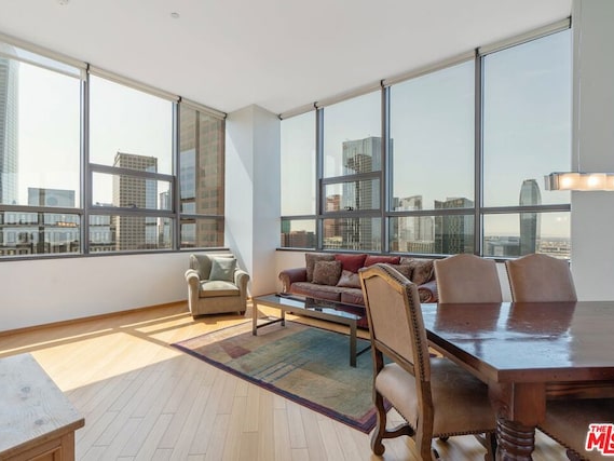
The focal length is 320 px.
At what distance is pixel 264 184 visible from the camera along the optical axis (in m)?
5.50

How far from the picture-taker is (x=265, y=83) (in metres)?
4.57

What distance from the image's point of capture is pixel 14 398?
39.0 inches

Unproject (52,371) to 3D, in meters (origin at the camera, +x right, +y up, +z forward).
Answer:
(-2.10, -1.17, 2.51)

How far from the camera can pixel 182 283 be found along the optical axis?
4961mm

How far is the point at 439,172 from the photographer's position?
431 centimetres

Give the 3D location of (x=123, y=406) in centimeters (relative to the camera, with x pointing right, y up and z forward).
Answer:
(-124, -118, 207)

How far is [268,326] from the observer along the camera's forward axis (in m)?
3.82

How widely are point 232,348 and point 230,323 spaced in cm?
86

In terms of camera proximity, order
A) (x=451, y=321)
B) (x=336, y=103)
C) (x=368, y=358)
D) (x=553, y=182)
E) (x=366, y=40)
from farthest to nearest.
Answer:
(x=336, y=103)
(x=366, y=40)
(x=368, y=358)
(x=553, y=182)
(x=451, y=321)

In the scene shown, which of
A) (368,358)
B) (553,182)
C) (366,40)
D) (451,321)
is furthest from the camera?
(366,40)

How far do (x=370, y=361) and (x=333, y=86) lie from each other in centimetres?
383

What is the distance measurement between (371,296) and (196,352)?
6.86 feet

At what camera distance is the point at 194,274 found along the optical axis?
13.6ft

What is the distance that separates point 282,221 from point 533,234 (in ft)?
12.3

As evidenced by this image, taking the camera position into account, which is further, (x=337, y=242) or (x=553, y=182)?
(x=337, y=242)

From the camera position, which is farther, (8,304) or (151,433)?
(8,304)

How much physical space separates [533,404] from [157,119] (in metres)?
5.36

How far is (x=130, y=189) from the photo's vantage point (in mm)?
4463

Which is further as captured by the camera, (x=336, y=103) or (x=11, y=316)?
(x=336, y=103)

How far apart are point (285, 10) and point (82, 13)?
1.97 m

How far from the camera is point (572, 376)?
1125mm

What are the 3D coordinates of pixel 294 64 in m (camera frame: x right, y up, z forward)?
(-0.18, 2.13, 4.05)
